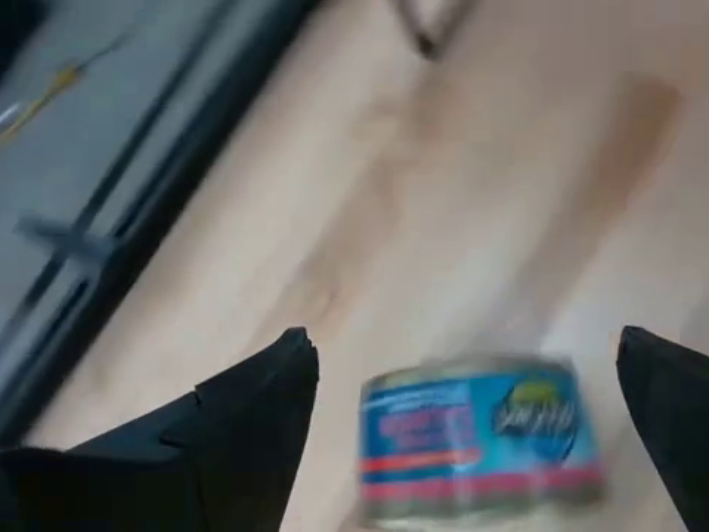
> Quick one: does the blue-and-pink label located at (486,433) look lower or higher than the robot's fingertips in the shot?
Lower
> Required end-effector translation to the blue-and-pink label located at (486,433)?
Right by 0.3 inches; down by 1.5 inches; forward by 0.8 inches
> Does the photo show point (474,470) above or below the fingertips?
Below
